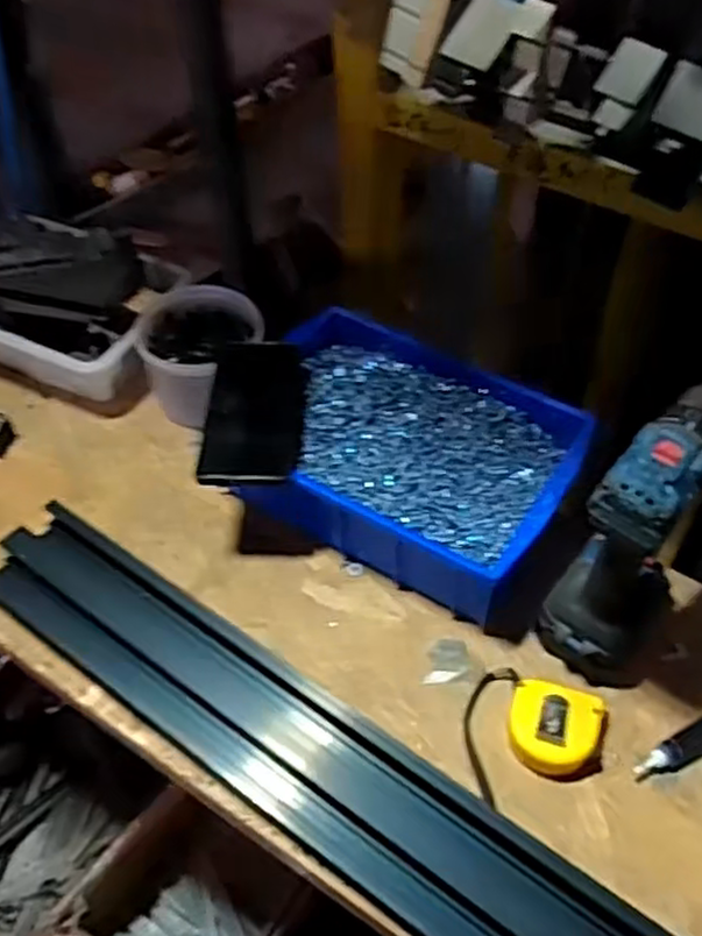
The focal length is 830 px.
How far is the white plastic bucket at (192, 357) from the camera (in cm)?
82.1
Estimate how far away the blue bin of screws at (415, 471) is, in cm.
74.0
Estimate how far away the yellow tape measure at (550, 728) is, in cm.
61.9
